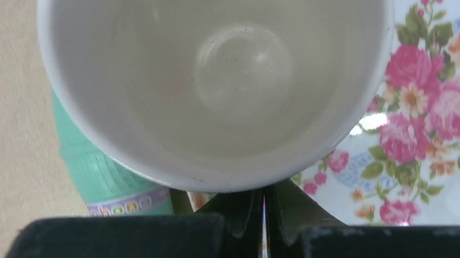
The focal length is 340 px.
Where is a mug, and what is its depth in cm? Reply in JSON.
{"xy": [216, 29], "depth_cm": 13.5}
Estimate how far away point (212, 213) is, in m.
0.082
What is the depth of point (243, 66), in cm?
13.8
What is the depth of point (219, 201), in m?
0.090
